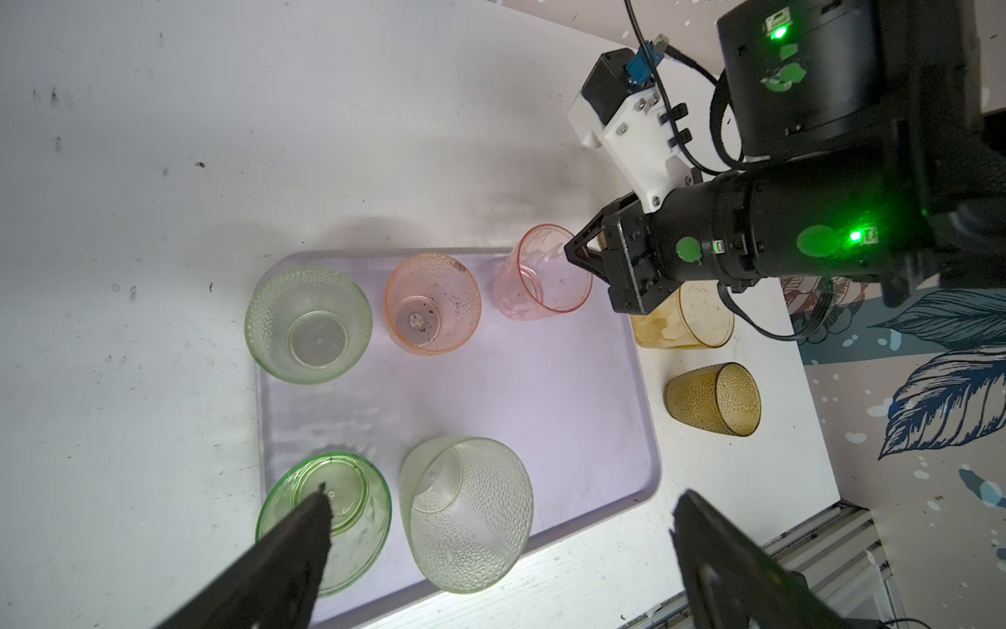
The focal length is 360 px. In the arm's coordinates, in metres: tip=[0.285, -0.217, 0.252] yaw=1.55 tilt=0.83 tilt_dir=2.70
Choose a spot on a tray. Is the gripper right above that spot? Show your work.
Tray: at (539, 385)
Going straight down, the gripper lands at: (383, 445)
Error right in the picture ≈ 0.154 m
Error up in the picture ≈ 0.051 m
Picture right, in the arm's axes = (cos(yaw), sin(yaw)) = (cos(1.55), sin(1.55)) = (0.021, 1.000)
Picture up, in the arm's axes = (-sin(yaw), cos(yaw)) = (-1.000, 0.021)
Move = error right × picture right + error up × picture up = 0.154 × (0.021, 1.000) + 0.051 × (-1.000, 0.021) = (-0.048, 0.155) m
New position = tip + move = (0.285, -0.217) + (-0.048, 0.155) = (0.237, -0.062) m
Distance to move = √((-0.048)² + 0.155²) = 0.162 m
Lined up (within 0.02 m)? 0.162 ≥ 0.02, so no
